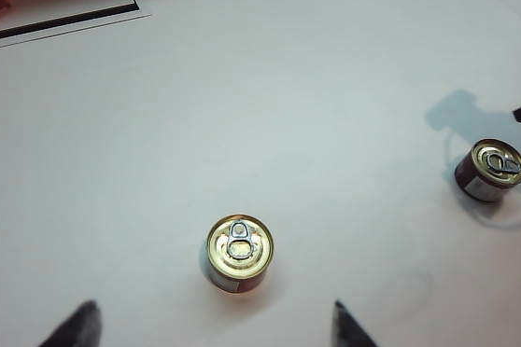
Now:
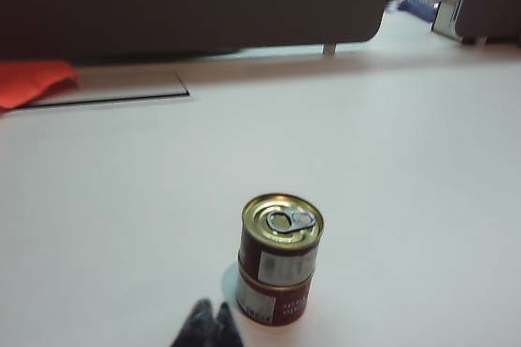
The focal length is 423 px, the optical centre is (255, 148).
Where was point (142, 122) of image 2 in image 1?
[90, 57]
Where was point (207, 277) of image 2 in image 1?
[177, 254]
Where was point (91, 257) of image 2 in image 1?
[68, 243]
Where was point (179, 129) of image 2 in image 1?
[132, 64]
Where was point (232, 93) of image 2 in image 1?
[185, 1]
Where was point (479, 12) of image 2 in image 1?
out of view
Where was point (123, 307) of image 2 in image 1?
[106, 293]
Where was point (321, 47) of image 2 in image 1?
out of view
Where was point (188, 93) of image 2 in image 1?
[136, 5]
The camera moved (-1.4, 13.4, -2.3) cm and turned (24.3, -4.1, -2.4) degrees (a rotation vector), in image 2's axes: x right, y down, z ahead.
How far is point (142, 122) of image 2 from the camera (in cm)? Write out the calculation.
Match in image 1: (90, 57)
Lens distortion: small
With the camera's turn undone = (90, 57) rotated by (-24.3, 4.1, 2.4) degrees = (125, 233)
Parallax in y = 233 − 122 = 111 px
Pixels from centre = 233 − 148 = 85 px
Depth = (focal length × move down − pixels from centre × move ahead) ÷ parallax = (423 × 13.4 − 85 × (-2.3)) ÷ 111 = (5668.2 − (-195.5)) ÷ 111 = 5863.7 ÷ 111 = 52.8 cm
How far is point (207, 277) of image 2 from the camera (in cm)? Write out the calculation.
Match in image 1: (177, 254)
Lens distortion: small
With the camera's turn undone = (177, 254) rotated by (-24.3, 4.1, 2.4) degrees = (184, 476)
Parallax in y = 476 − 277 = 199 px
Pixels from centre = 476 − 148 = 328 px
Depth = (focal length × move down − pixels from centre × move ahead) ÷ parallax = (423 × 13.4 − 328 × (-2.3)) ÷ 199 = (5668.2 − (-754.4)) ÷ 199 = 6422.6 ÷ 199 = 32.3 cm
